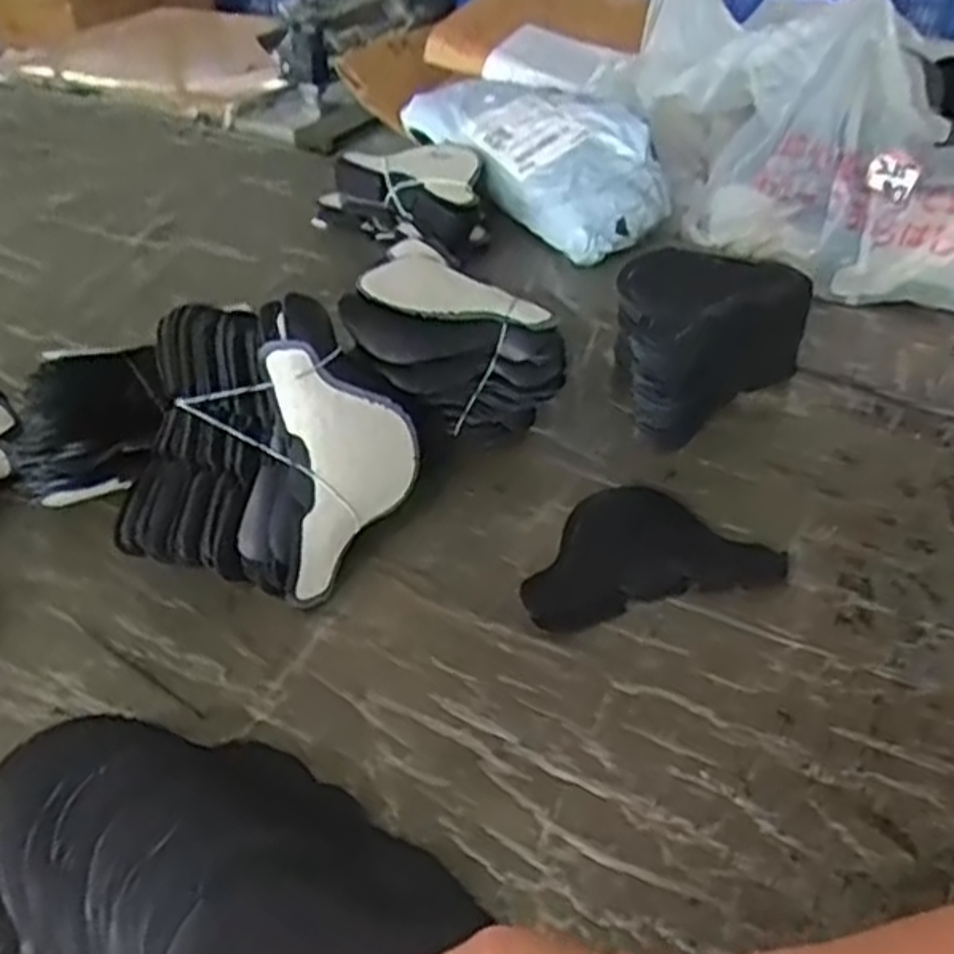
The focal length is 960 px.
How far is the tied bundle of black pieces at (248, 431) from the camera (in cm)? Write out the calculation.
Endpoints: (294, 293), (296, 607)
Real size: about 17.1 cm
Size in the image = sqrt((296 - 294)^2 + (607 - 293)^2) = 314 px
Distance = focal length * real size / size in the image = 960 * 17.1 / 314 = 52.3 cm
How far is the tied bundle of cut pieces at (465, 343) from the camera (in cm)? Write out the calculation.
Endpoints: (359, 276), (533, 422)
Real size: about 14.2 cm
Size in the image = sqrt((533 - 359)^2 + (422 - 276)^2) = 227 px
Distance = focal length * real size / size in the image = 960 * 14.2 / 227 = 60.1 cm
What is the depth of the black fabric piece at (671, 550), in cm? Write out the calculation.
Endpoints: (526, 611), (784, 552)
Real size: about 14.7 cm
Size in the image = sqrt((784 - 526)^2 + (611 - 552)^2) = 265 px
Distance = focal length * real size / size in the image = 960 * 14.7 / 265 = 53.3 cm
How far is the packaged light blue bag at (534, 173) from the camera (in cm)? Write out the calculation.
Endpoints: (444, 83), (641, 239)
Real size: about 22.2 cm
Size in the image = sqrt((641 - 444)^2 + (239 - 83)^2) = 251 px
Distance = focal length * real size / size in the image = 960 * 22.2 / 251 = 84.9 cm
